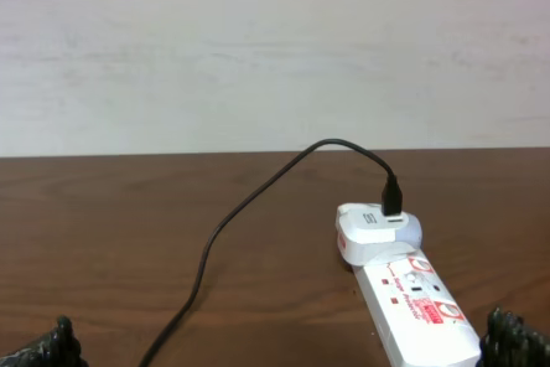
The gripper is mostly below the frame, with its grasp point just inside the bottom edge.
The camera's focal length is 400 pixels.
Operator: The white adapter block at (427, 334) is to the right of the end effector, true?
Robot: yes
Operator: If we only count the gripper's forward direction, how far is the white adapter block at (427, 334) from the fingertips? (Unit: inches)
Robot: 5.7 inches
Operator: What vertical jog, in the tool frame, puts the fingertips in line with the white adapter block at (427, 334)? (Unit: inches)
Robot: down: 4.6 inches
